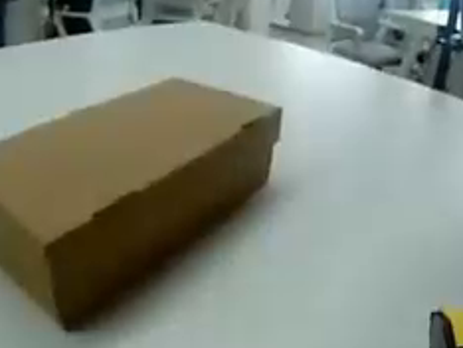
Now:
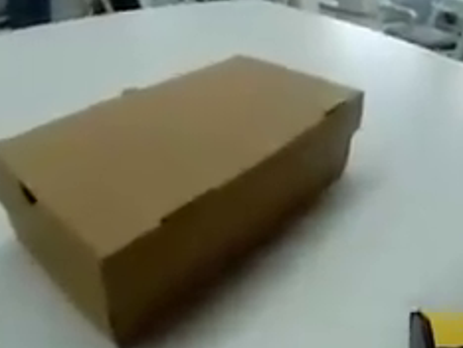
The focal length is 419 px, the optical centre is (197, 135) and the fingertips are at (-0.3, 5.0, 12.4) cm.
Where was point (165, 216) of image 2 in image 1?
[96, 212]
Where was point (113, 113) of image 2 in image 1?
[61, 129]
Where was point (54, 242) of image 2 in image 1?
[10, 241]
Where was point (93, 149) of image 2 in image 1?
[42, 160]
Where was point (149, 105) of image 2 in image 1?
[91, 122]
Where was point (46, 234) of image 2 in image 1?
[2, 234]
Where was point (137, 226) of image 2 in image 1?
[74, 219]
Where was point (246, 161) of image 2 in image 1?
[166, 168]
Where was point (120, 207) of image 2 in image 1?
[63, 203]
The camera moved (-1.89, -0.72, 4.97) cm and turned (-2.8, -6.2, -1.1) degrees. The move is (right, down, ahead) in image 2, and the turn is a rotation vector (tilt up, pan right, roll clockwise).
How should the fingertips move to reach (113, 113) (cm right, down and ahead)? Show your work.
Same point in image 1: (61, 129)
Lens distortion: small
With the camera's turn undone = (61, 129) rotated by (2.8, 6.2, 1.1) degrees = (110, 107)
Disparity in y = 107 - 113 = -6 px, too small to triangulate
Depth by eye ≈ 33.4 cm
Right of the camera = (x - centre x) × depth / focal length = (113 - 197) × 33.4 / 419 = -6.7 cm
Down from the camera = (y - centre y) × depth / focal length = (113 - 135) × 33.4 / 419 = -1.8 cm
Offset = (right, down, depth) - fingertips = (-6.7, -1.8, 33.4) - (-0.3, 5.0, 12.4) = (-6.4, -6.8, 21.0) cm
Would closing now pinch that exact spot? no
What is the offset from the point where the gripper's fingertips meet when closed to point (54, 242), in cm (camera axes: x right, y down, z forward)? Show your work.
Same point in image 1: (10, 241)
Lens distortion: too large to triangulate
Depth by eye ≈ 23.8 cm
Right of the camera ≈ -8.7 cm
Down from the camera ≈ 6.5 cm
Offset = (right, down, depth) - fingertips = (-8.7, 6.5, 23.8) - (-0.3, 5.0, 12.4) = (-8.4, 1.5, 11.4) cm
Would closing now pinch that exact spot? no
